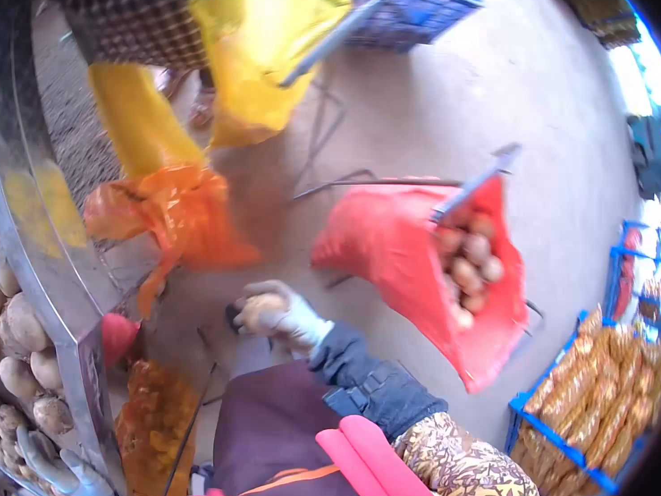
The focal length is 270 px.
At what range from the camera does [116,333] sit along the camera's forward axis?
2.407 feet

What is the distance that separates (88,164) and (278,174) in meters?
0.744

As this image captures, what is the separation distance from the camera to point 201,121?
805 millimetres

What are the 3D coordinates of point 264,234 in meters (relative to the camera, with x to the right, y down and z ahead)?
(-0.233, -0.049, 0.951)

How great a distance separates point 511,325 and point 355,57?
98.1cm

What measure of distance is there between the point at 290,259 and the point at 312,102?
0.573 metres

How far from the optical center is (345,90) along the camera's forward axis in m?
0.903

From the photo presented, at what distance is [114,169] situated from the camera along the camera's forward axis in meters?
0.744

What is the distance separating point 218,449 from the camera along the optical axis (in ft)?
1.486

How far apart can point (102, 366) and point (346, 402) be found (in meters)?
0.305

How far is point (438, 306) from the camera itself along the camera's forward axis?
0.370 meters

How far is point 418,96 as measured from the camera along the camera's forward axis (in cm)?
104.5

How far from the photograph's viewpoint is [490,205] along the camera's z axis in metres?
0.479

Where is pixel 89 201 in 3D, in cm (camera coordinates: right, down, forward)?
(-54.6, -10.5, 44.2)

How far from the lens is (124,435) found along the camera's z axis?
46.8 cm

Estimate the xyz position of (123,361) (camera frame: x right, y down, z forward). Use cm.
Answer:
(-90.1, 53.4, 89.2)

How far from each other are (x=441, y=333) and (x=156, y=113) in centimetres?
72.2

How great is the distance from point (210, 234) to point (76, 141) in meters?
0.780
